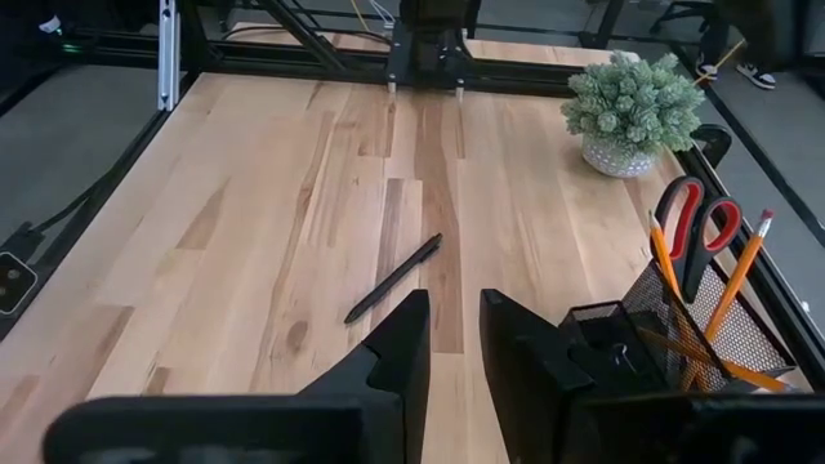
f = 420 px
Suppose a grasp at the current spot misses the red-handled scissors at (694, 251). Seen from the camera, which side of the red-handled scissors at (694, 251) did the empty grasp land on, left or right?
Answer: left
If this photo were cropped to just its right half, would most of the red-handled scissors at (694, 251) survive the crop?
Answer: yes
